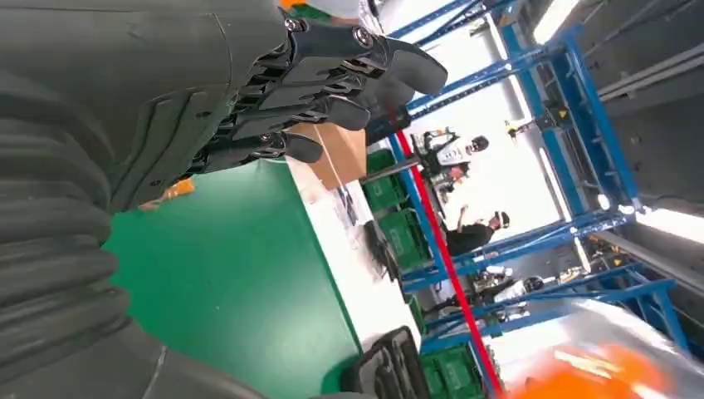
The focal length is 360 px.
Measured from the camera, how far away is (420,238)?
2.255m
